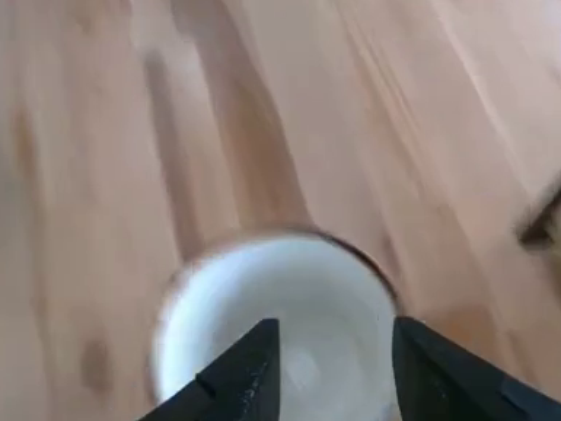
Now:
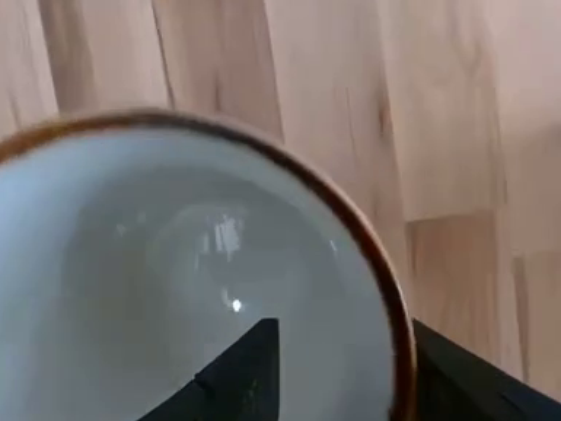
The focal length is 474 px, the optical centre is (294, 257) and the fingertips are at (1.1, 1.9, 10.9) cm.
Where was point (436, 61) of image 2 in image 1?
[418, 215]
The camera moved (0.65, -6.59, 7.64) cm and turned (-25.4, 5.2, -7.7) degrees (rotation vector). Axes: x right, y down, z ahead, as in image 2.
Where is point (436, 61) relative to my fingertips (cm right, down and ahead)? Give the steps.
Same point in image 1: (418, 215)
Lens distortion: small
Without the rotation = (418, 215) rotated by (25.4, -5.2, 7.7) degrees = (407, 0)
Shift in y = 0 - 61 = -61 px
Pixels from centre = 0 - 257 = -257 px
Depth = (focal length * move down - pixels from centre * move ahead) / shift = (474 * (-6.59) - (-257) * 7.64) / (-61) = (-3123.66 - (-1963.48)) / (-61) = -1160.18 / (-61) = 19.0 cm
Right of the camera = (x - centre x) * depth / focal length = (436 - 294) * 19.0 / 474 = 5.7 cm
Down from the camera = (y - centre y) * depth / focal length = (61 - 257) * 19.0 / 474 = -7.9 cm
Offset = (right, down, depth) - fingertips = (5.7, -7.9, 19.0) - (1.1, 1.9, 10.9) = (4.6, -9.8, 8.1) cm
Between the fingers? no
